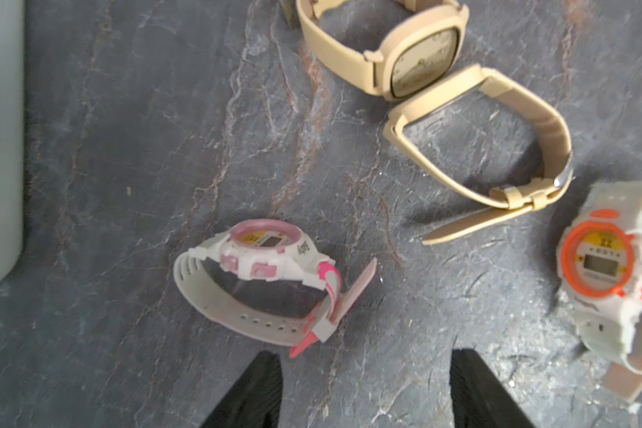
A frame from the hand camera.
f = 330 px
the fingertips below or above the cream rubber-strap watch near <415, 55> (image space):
Below
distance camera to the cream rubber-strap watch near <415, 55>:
11.1 centimetres
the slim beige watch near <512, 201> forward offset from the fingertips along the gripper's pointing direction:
4.1 centimetres
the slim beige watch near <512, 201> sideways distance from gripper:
5.5 centimetres to the right
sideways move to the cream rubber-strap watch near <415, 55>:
1.9 centimetres to the right
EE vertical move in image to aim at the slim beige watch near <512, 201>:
Up
